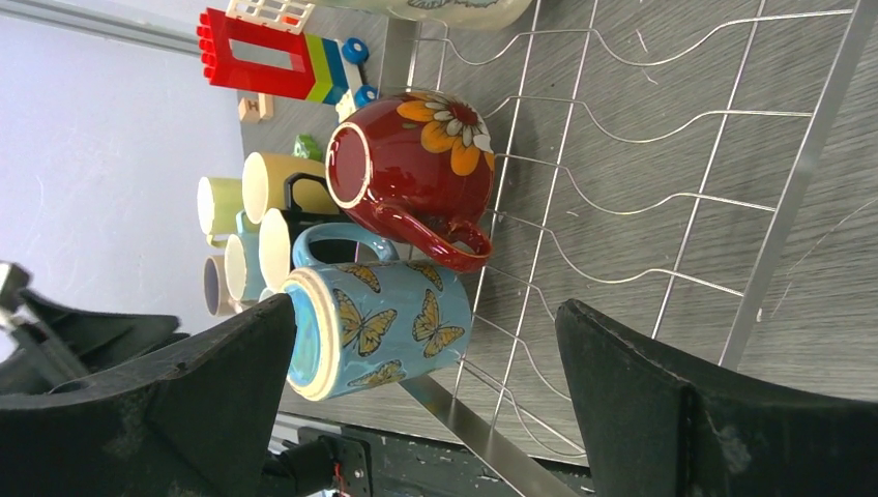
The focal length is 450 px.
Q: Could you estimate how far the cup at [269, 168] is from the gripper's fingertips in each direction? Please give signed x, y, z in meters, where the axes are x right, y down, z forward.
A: (-0.174, -0.111, 0.333)
